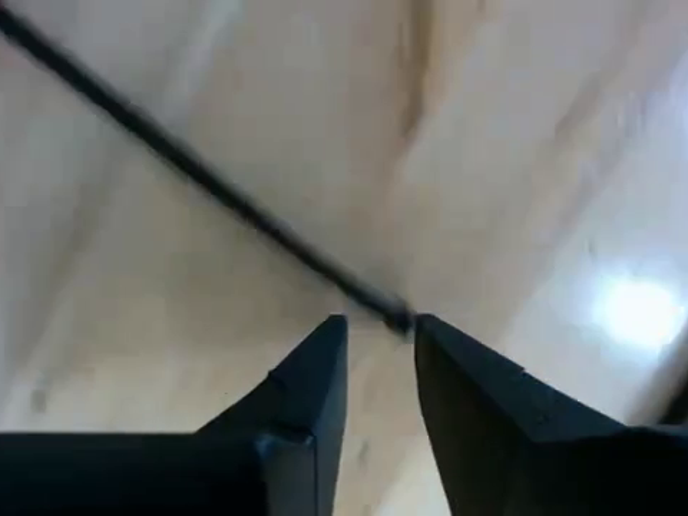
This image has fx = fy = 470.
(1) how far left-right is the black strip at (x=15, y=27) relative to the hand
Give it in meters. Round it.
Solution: Roughly 0.07 meters left.
